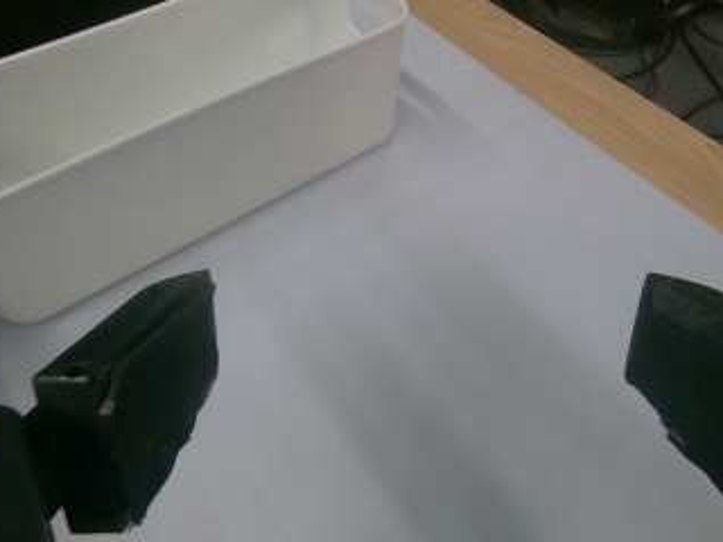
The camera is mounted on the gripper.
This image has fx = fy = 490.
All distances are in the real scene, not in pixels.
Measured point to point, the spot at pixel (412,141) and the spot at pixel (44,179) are 9.0 in apart.
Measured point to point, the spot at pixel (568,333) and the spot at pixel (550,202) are 3.7 in apart.
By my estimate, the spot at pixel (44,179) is 8.3 in from the camera.
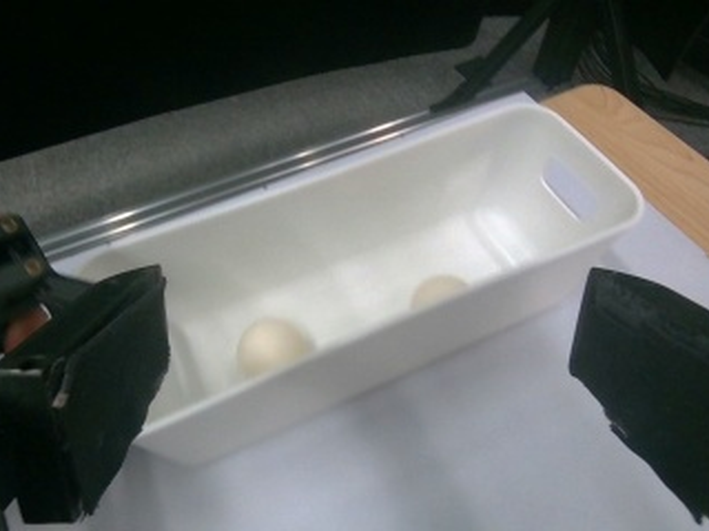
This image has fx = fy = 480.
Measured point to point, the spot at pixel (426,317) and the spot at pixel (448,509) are 4.4 in apart.
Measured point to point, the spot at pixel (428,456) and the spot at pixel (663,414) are 8.4 in apart.
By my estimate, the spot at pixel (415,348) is 10.1 in from the camera.
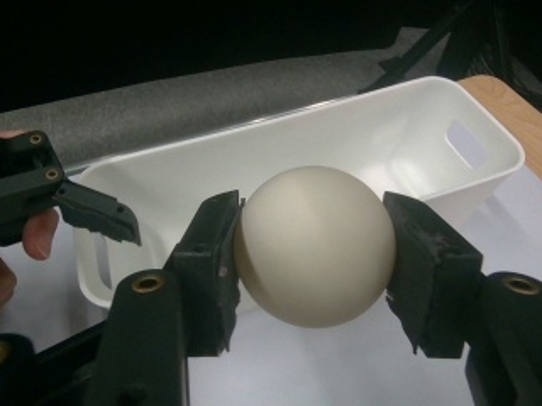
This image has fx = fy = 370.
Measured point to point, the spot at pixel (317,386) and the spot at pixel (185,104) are 49.0 in apart.
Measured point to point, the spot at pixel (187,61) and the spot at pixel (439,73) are 37.9 in apart.
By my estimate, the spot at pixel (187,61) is 46.5 in from the camera.
